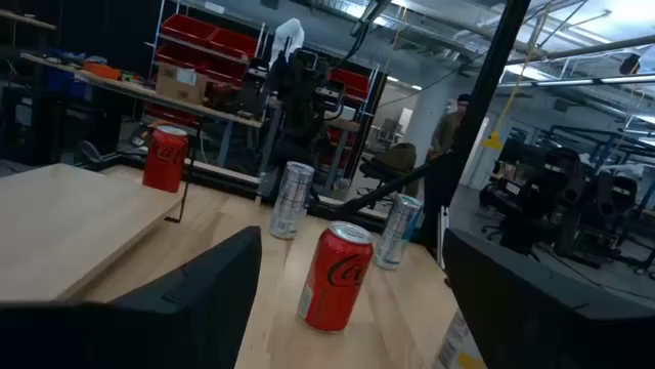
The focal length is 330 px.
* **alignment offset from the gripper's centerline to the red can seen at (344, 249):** 0.5 cm to the right, then 13.2 cm down.
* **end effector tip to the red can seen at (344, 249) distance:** 25.8 cm.
